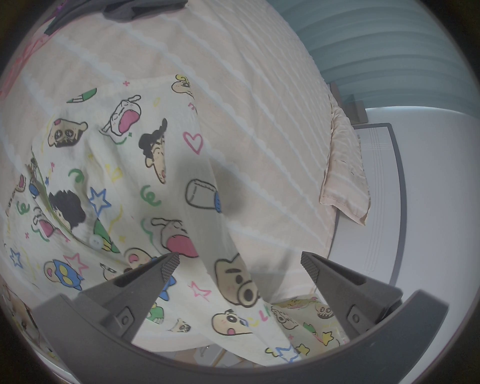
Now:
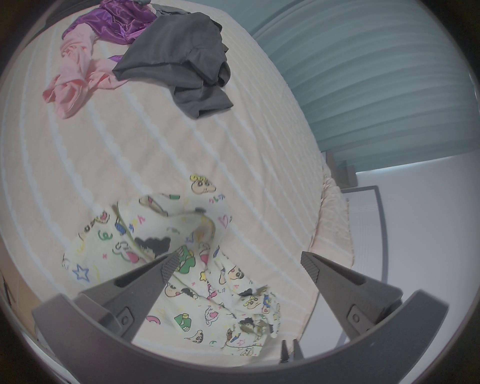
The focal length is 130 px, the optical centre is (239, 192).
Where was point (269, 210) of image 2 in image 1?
[264, 124]
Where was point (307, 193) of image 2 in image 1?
[315, 118]
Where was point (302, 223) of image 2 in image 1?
[312, 152]
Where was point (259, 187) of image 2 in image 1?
[242, 89]
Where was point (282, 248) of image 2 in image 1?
[290, 182]
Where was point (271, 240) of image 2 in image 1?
[273, 170]
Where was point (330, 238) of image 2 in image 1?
[346, 174]
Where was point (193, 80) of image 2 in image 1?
out of view
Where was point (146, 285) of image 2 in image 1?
on the gripper
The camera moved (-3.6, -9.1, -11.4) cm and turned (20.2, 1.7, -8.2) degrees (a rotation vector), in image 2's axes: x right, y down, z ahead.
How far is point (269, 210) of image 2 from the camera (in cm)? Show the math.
Same point in image 1: (264, 124)
Lens distortion: too large to triangulate
Estimated depth ≈ 38.4 cm
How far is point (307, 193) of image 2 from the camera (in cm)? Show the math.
Same point in image 1: (315, 118)
Lens distortion: too large to triangulate
Estimated depth ≈ 61.9 cm
